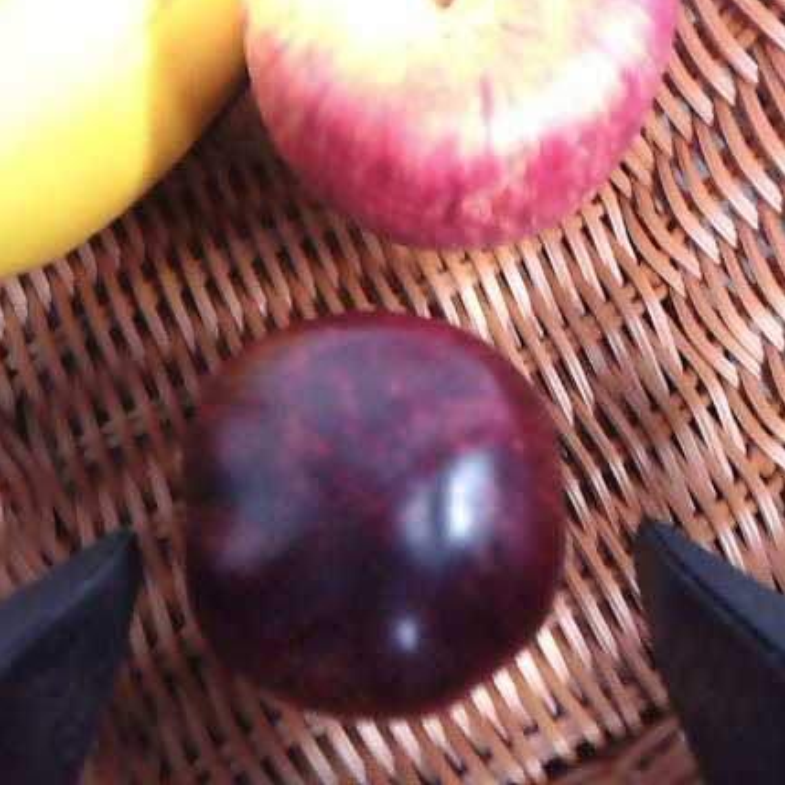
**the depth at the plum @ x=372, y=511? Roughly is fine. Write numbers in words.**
ten centimetres

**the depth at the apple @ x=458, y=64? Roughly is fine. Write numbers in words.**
eleven centimetres

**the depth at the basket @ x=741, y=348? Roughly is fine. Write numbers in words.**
sixteen centimetres

